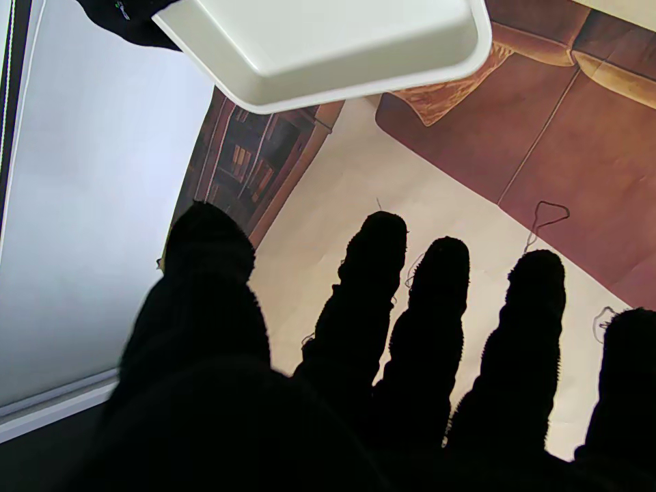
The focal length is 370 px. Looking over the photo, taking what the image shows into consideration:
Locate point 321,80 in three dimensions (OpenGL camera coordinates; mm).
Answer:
(-6, 173, -392)

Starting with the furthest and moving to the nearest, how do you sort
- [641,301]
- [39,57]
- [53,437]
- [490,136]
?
[53,437] → [39,57] → [490,136] → [641,301]

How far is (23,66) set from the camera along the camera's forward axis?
92.4 cm

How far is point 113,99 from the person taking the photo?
108.1 cm

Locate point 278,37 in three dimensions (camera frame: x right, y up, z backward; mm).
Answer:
(-52, 221, -400)

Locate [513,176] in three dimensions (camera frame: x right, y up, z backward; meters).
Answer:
(0.350, 0.131, -0.680)

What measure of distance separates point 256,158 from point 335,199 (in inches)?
10.96

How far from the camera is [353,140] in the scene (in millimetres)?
944

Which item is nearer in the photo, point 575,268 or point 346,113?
point 575,268

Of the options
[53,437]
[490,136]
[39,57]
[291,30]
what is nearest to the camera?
[291,30]

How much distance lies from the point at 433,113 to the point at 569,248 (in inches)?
15.51

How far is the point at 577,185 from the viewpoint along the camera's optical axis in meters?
0.61

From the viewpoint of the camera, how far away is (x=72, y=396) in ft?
6.51

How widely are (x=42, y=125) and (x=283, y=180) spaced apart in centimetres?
64.4

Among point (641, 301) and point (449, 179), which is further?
point (449, 179)

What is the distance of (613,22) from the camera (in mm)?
561

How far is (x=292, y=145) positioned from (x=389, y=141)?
276 mm

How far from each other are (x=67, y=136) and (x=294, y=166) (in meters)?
0.64

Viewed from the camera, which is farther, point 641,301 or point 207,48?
point 641,301

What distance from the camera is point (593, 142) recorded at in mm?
589

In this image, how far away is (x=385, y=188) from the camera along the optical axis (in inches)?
34.46

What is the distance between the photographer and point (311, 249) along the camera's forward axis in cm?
101.7

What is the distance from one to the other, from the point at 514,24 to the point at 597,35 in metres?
0.15
